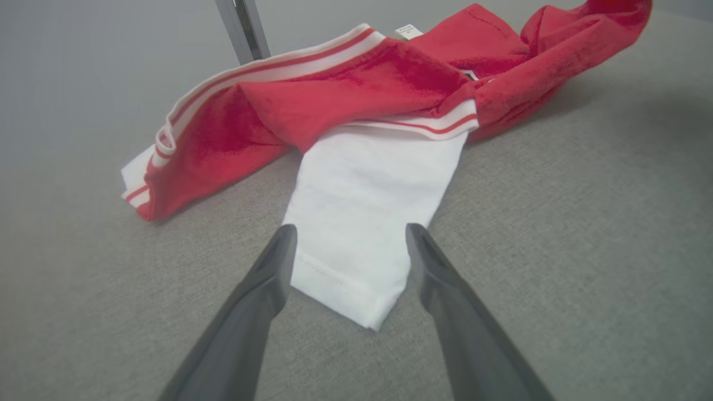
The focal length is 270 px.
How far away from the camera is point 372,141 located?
0.511 ft

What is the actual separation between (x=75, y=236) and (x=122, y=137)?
0.141 m

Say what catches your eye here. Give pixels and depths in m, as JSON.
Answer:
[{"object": "white sleeve", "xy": [367, 200], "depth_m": 0.145}, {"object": "jersey", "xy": [345, 94], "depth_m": 0.162}]

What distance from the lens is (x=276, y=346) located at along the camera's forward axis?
125mm

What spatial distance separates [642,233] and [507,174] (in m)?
0.080

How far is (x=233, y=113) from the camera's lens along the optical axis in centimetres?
17.9

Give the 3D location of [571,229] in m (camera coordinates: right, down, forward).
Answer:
(0.121, 0.010, 0.151)

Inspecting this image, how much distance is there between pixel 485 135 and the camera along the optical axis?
0.192m

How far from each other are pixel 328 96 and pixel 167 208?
0.123 m

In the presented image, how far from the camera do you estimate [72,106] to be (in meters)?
0.475

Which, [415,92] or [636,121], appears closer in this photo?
[415,92]

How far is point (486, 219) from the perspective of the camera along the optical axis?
6.20 inches

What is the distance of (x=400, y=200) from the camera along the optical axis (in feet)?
0.473

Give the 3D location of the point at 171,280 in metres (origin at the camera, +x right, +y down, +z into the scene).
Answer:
(-0.101, 0.038, 0.147)

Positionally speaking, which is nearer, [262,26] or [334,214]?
[334,214]

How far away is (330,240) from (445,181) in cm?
6.9

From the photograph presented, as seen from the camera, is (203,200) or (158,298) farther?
(203,200)

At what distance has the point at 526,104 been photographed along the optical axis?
0.625ft
